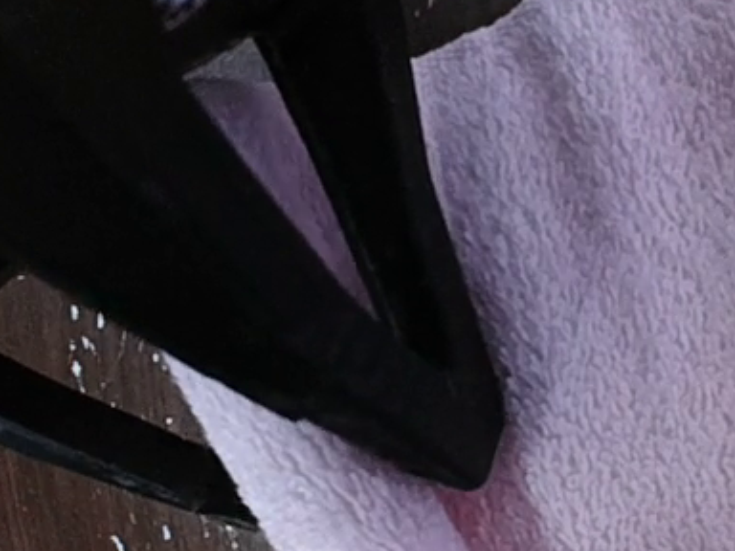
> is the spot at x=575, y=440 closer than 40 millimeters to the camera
Nope.
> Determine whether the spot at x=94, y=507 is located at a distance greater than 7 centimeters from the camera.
Yep.
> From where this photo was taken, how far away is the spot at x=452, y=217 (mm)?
96 millimeters.
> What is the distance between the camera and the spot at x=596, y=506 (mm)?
79 millimeters.
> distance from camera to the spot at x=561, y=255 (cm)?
8.6 centimeters.
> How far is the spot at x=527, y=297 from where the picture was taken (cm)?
8.9 centimeters.
